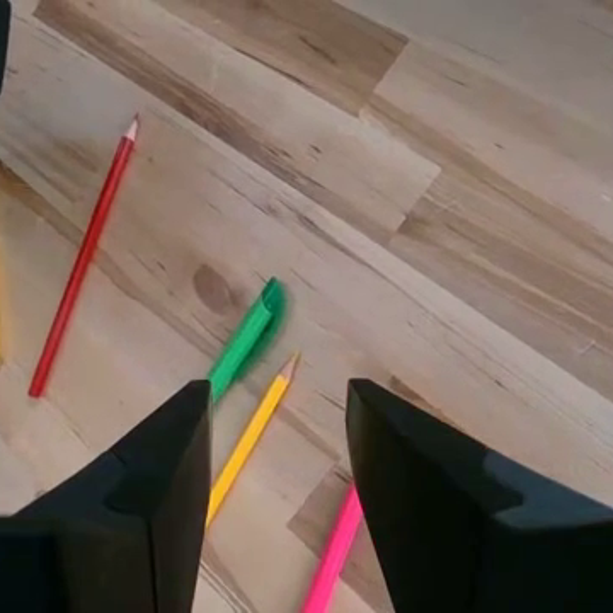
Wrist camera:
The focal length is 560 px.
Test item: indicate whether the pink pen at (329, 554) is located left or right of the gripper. right
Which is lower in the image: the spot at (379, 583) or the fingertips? the spot at (379, 583)
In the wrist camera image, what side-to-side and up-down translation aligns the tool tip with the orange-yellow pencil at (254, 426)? left by 0.000 m / down by 0.091 m
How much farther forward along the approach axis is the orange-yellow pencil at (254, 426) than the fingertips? 0.135 m
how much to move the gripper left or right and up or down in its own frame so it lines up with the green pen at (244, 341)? left by 0.005 m / down by 0.053 m
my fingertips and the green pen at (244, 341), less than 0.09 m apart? no
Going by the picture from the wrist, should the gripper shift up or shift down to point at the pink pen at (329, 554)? down
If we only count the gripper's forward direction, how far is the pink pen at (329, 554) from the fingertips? 0.099 m
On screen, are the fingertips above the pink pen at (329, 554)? yes
